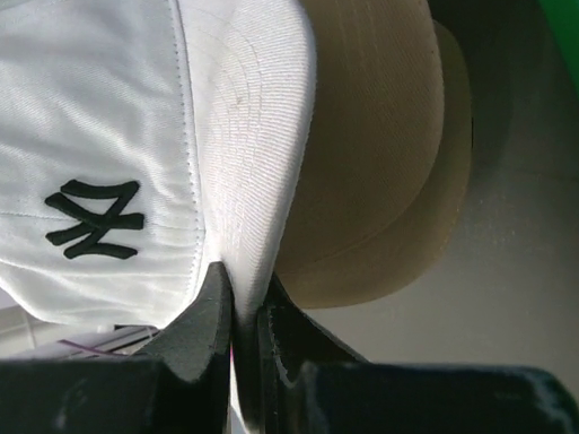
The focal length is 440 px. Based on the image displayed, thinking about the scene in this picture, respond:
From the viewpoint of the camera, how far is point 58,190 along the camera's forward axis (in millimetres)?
173

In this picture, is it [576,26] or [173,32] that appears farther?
[173,32]

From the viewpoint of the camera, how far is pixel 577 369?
22.3cm

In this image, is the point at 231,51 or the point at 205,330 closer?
the point at 205,330

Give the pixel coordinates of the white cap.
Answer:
(70,130)

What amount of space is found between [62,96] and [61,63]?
0.040ft

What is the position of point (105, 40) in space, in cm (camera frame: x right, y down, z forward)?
(-7.1, -6.8, 16.4)

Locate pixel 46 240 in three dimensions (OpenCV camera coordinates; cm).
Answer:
(-10.1, 1.0, 17.8)

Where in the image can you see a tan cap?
(375,107)

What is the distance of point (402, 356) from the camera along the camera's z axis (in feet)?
1.09

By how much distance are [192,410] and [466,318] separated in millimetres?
258

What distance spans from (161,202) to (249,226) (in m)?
0.07

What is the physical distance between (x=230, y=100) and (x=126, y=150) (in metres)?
0.06

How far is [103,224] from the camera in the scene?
0.18m

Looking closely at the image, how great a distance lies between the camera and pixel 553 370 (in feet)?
0.77

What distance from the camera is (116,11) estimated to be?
0.16 m

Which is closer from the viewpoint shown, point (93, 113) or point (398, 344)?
point (93, 113)

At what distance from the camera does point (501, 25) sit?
207 millimetres

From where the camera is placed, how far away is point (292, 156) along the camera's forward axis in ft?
0.35
